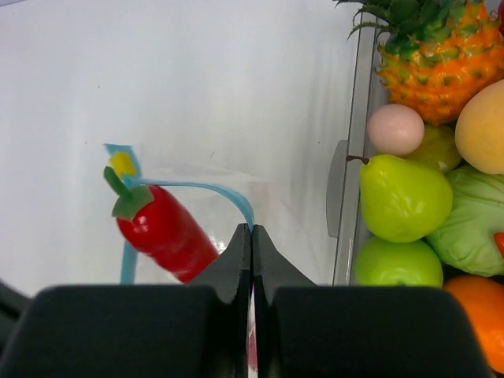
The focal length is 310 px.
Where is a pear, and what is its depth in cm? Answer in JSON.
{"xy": [406, 196], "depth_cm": 24.1}
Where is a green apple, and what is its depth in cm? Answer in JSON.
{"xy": [386, 263], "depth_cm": 27.7}
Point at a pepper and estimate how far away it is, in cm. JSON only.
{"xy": [156, 224], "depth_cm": 14.8}
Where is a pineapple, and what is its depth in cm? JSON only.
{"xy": [442, 53], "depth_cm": 25.2}
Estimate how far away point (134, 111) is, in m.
0.46
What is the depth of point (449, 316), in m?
0.03
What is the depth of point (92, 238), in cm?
46.3
